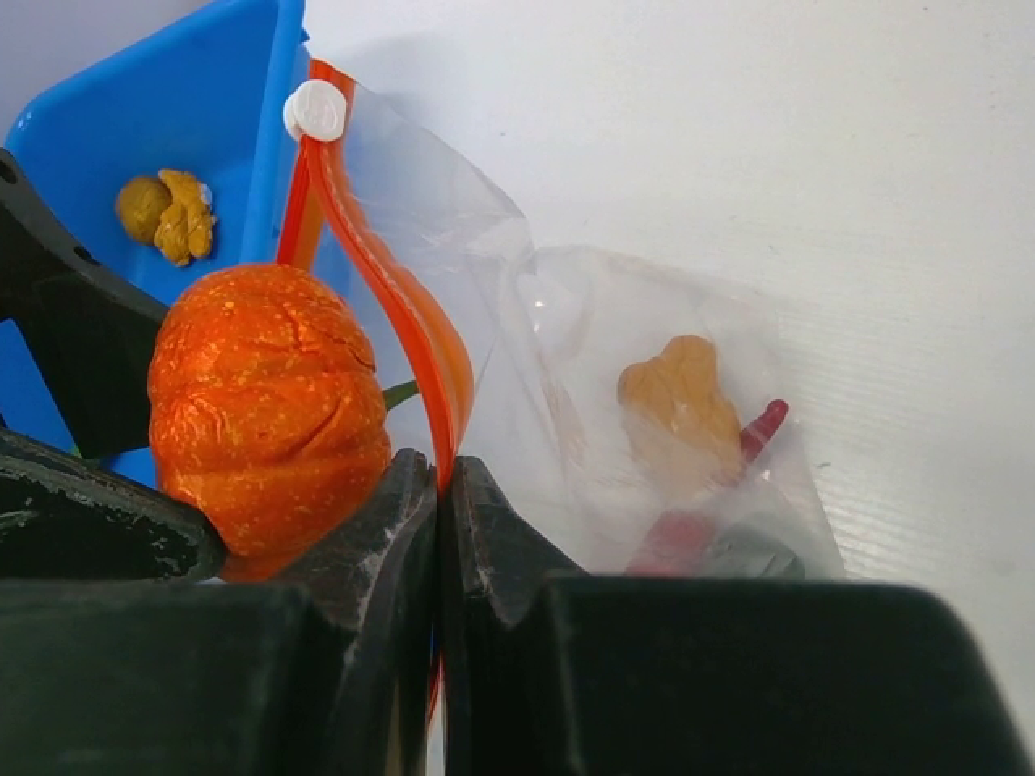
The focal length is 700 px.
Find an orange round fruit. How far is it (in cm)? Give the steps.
Location: (262, 387)
Edge pixels: (149, 433), (379, 387)
Span in pixels = √((379 - 149)² + (433 - 387)²) = 235 px
Real span ≈ 5.0 cm
Depth = focal length × real span / span in pixels = 700 × 5.0 / 235 = 14.9 cm
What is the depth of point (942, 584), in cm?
29.4
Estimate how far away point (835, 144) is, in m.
0.375
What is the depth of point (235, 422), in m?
0.141
